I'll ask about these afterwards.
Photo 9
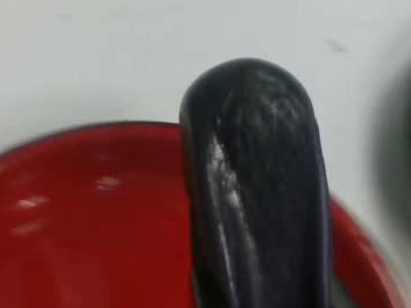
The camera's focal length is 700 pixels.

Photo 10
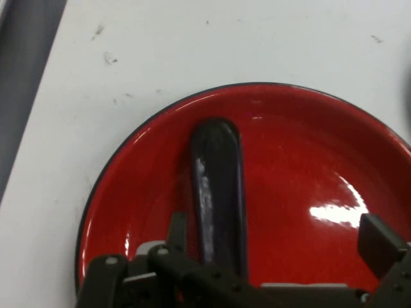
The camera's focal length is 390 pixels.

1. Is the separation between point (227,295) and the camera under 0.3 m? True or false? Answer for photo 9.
True.
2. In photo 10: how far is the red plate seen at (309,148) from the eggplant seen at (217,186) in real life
Approx. 0.087 m.
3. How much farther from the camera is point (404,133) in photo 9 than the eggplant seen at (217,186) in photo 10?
0.111 m.
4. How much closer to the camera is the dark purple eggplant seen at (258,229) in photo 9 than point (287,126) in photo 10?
0.150 m.
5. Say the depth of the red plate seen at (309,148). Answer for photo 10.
Approx. 0.306 m.
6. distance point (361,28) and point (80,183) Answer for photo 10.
Approx. 0.283 m.
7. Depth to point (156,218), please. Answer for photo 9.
Approx. 0.343 m.
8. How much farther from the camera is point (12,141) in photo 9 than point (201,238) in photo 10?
0.101 m.
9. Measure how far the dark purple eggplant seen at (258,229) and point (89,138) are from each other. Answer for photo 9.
Approx. 0.184 m.
